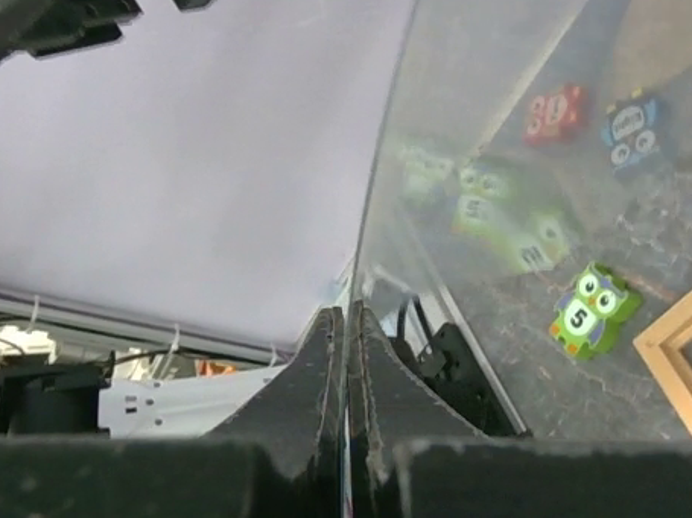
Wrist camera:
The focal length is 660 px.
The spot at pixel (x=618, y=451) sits 0.033 m from the camera.
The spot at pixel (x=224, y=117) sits 0.708 m from the camera.
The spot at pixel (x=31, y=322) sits 0.778 m from the camera.
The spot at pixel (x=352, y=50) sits 0.695 m from the camera.
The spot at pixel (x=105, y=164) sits 0.708 m from the camera.
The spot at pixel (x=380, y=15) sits 0.677 m from the camera.
